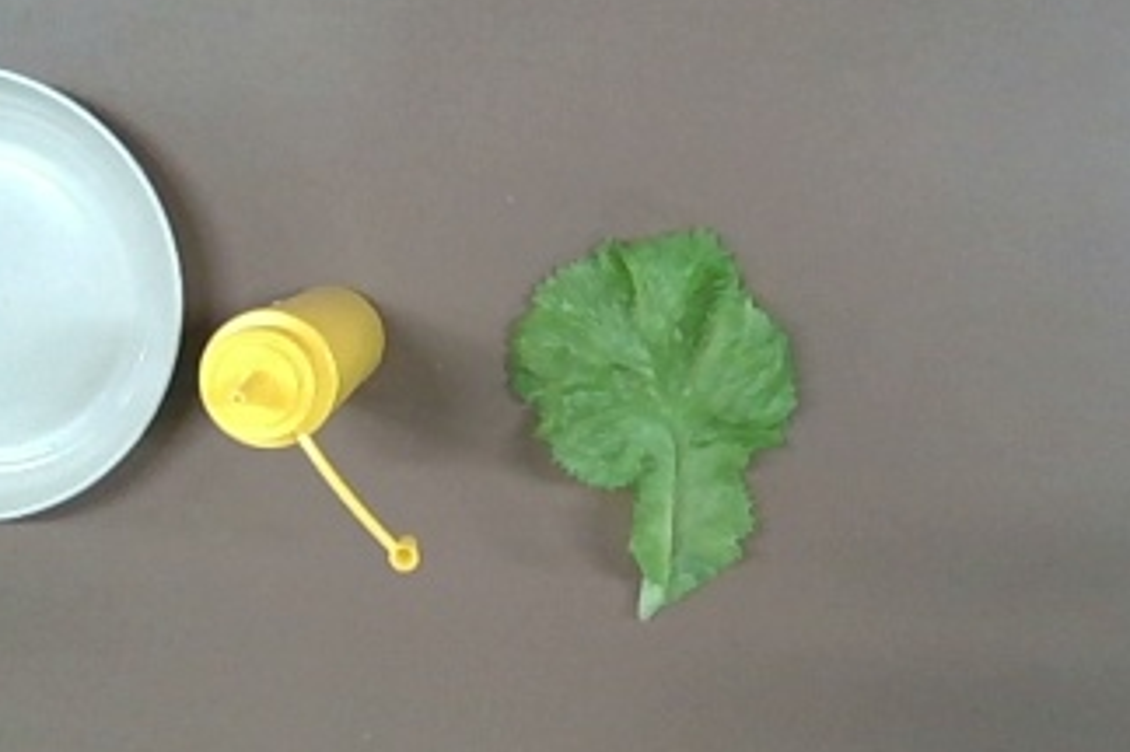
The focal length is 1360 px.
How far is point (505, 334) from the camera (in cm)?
60.1
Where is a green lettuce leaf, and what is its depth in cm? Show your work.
Pixel: (648, 369)
Endpoints: (590, 256), (748, 537)
Span in pixels = sqrt((748 - 590)^2 + (537 - 256)^2) = 322 px
Real span: about 14.2 cm
Distance from the camera = focal length * real span / span in pixels = 1360 * 14.2 / 322 = 60.0 cm
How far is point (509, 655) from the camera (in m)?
0.619
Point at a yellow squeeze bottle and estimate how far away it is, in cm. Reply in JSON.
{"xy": [285, 362], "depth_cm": 45.0}
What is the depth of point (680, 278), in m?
0.583
